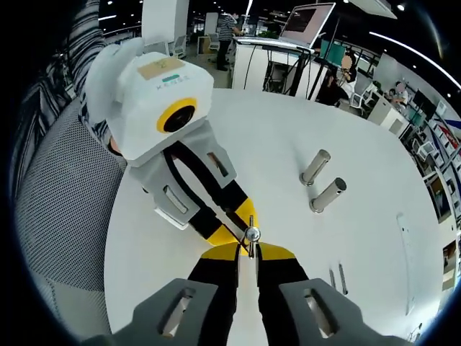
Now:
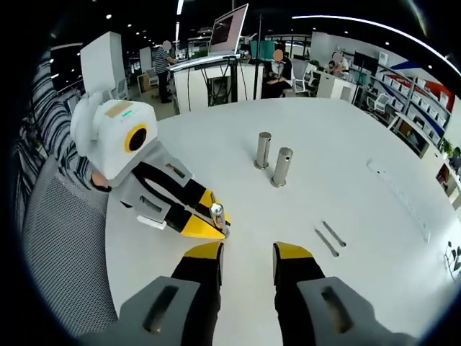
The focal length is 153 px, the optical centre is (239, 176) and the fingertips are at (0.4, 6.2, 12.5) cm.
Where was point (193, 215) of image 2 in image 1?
[223, 225]
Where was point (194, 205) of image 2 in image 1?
[226, 211]
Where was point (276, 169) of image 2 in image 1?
[321, 194]
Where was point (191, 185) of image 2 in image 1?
[232, 188]
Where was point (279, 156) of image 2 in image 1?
[331, 185]
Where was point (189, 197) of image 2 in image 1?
[224, 200]
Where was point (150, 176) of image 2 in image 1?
[186, 160]
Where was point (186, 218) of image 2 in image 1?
[214, 227]
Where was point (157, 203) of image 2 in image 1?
[183, 201]
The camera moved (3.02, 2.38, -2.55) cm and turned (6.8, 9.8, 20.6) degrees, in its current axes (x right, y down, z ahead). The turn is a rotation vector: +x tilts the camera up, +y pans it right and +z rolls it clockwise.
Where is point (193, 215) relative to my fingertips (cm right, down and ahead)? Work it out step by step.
Same point in image 1: (223, 225)
Lens distortion: small
Corrected for the turn = (223, 225) rotated by (-6.8, -9.8, -20.6) degrees = (218, 255)
Shift in y = 255 − 215 = 40 px
Pixels from centre = 255 − 176 = 79 px
Depth = (focal length × move down − pixels from centre × move ahead) / shift = (153 × 2.38 − 79 × (-2.55)) / 40 = (364.14 − (-201.45)) / 40 = 565.59 / 40 = 14.1 cm
Right of the camera ≈ -4.5 cm
Down from the camera ≈ 3.8 cm
From the fingertips = (right, down, depth) − fingertips = (-4.5, 3.8, 14.1) − (0.4, 6.2, 12.5) = (-4.9, -2.4, 1.6) cm
Between the fingers? no
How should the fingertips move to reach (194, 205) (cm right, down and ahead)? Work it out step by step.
Same point in image 1: (226, 211)
Lens distortion: small
Corrected for the turn = (226, 211) rotated by (-6.8, -9.8, -20.6) degrees = (216, 239)
Shift in y = 239 − 205 = 34 px
Pixels from centre = 239 − 176 = 63 px
Depth = (focal length × move down − pixels from centre × move ahead) / shift = (153 × 2.38 − 63 × (-2.55)) / 34 = (364.14 − (-160.65)) / 34 = 524.79 / 34 = 15.4 cm
Right of the camera ≈ -4.8 cm
Down from the camera ≈ 3.1 cm
From the fingertips = (right, down, depth) − fingertips = (-4.8, 3.1, 15.4) − (0.4, 6.2, 12.5) = (-5.2, -3.1, 2.9) cm
Between the fingers? no
